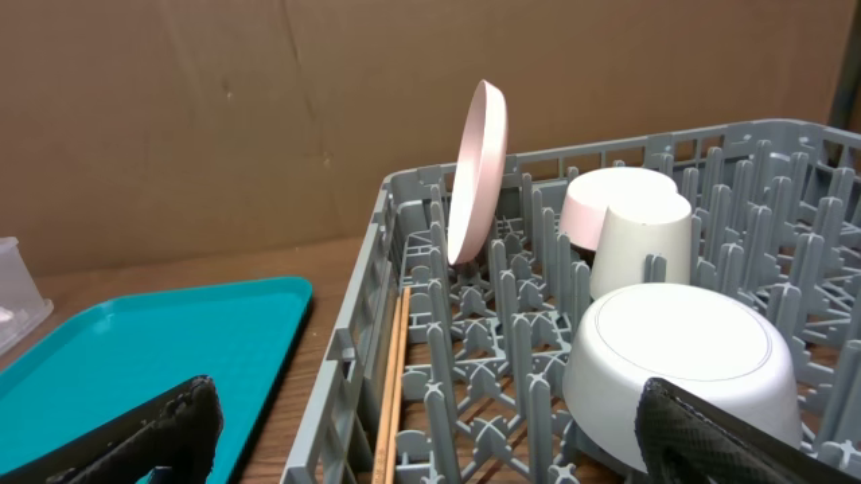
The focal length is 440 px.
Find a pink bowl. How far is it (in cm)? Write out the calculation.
Position in the image: (474, 230)
Edges: (462, 263), (495, 87)
Size in pixels = sqrt((495 - 462)^2 + (263 - 87)^2) = 179 px
Actual size ≈ 15.7 cm
Depth = focal length * actual size / size in pixels = 440 * 15.7 / 179 = 38.6 cm
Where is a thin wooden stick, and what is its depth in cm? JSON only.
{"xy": [405, 307], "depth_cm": 42.0}
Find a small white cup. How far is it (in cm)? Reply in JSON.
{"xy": [647, 221], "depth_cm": 30.6}
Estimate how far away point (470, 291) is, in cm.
40.9
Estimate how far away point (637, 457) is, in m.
0.209
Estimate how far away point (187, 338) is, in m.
0.465
